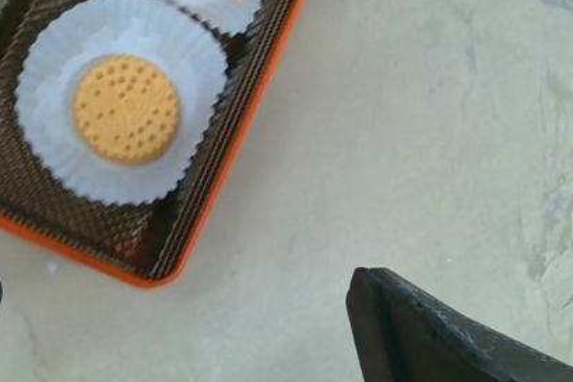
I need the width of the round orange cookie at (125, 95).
approximately 47 millimeters
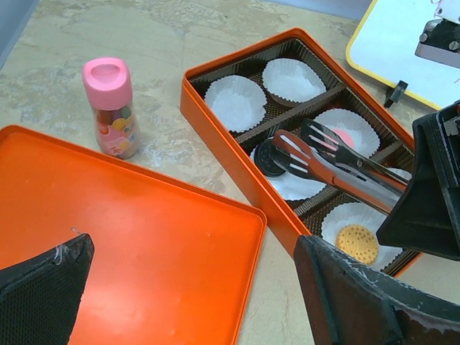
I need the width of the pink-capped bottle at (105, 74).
approximately 38 millimeters
